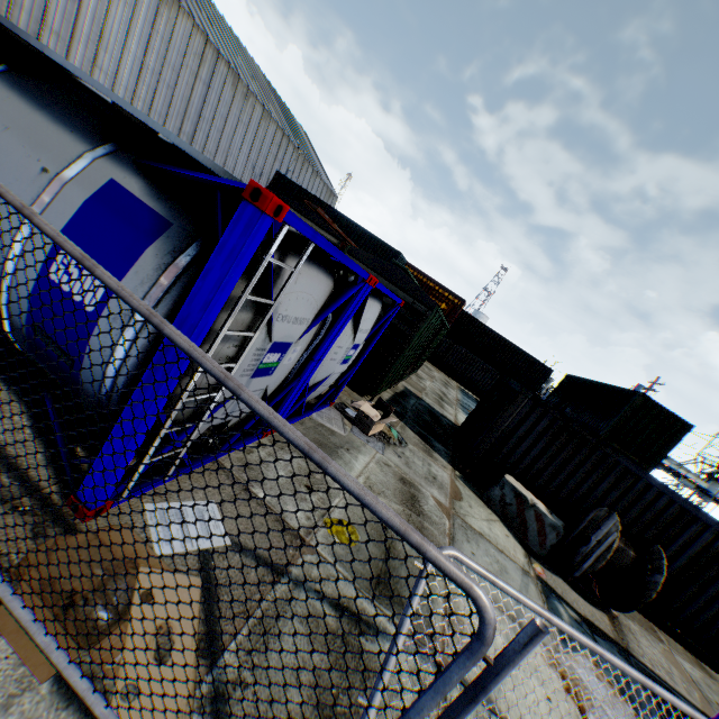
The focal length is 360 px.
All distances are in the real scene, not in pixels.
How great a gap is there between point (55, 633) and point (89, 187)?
3.29 metres

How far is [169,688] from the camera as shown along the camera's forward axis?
2.38 metres

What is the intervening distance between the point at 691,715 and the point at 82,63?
113 feet

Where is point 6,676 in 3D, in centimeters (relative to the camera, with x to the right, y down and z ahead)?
(-197, 177, 200)

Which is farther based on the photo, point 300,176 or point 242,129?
point 300,176

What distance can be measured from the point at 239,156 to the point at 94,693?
4255 centimetres

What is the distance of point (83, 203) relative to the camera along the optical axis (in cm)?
298

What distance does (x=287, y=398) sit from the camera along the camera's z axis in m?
5.52

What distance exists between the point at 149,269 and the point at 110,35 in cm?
3150

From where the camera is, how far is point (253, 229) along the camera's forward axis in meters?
2.46

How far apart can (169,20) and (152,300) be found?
3487cm

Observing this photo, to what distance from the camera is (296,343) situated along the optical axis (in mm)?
4348

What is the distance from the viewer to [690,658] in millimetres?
8570

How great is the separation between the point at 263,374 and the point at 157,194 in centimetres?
200

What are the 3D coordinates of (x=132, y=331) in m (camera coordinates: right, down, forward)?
(-1.77, -0.21, 2.80)

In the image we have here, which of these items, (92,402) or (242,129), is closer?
(92,402)

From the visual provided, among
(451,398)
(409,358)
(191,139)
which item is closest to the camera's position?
(409,358)

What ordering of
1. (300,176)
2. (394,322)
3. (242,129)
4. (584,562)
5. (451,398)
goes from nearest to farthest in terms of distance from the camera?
(584,562) → (394,322) → (451,398) → (242,129) → (300,176)

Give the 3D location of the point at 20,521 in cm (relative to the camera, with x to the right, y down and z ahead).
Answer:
(-253, 121, 269)

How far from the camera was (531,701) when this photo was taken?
167 inches

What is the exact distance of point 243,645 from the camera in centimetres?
288

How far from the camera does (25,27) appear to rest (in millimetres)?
19266
